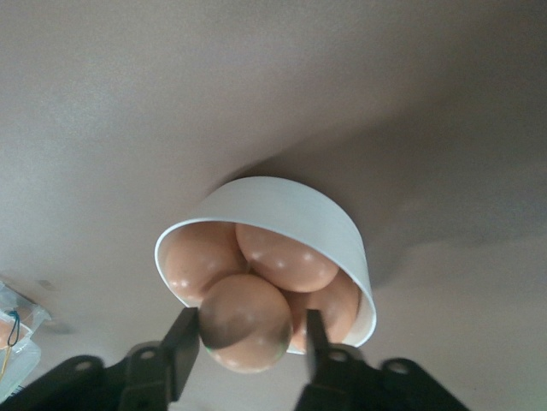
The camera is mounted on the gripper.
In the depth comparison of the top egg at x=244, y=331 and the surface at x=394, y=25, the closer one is the surface at x=394, y=25.
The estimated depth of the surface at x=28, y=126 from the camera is 20.7 centimetres.
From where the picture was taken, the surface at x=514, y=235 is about 15.7 centimetres away.
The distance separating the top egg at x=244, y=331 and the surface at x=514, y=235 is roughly 13.4 centimetres.
